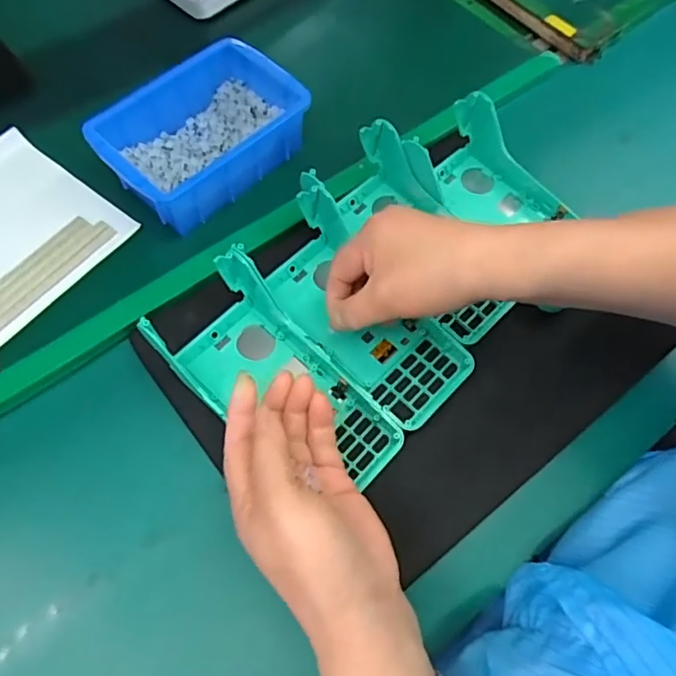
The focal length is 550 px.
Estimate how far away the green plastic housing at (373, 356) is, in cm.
38.8
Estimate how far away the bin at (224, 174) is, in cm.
43.2
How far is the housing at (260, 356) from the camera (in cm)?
35.4
